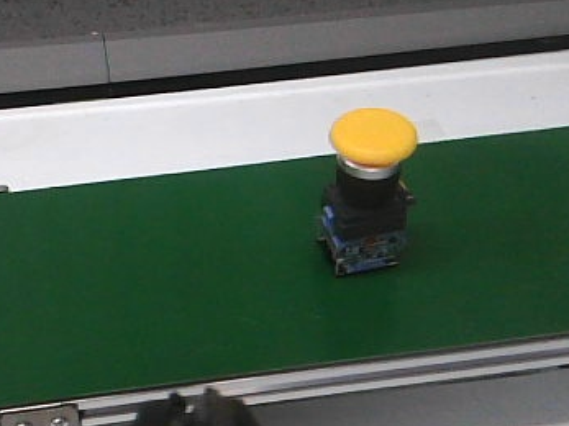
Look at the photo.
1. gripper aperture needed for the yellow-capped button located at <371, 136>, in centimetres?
Roughly 3.7 centimetres
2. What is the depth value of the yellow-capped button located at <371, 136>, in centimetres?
Roughly 35.1 centimetres
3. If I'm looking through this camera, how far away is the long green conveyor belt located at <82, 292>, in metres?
Roughly 0.393 metres
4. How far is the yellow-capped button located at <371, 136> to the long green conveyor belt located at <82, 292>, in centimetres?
Roughly 15.5 centimetres
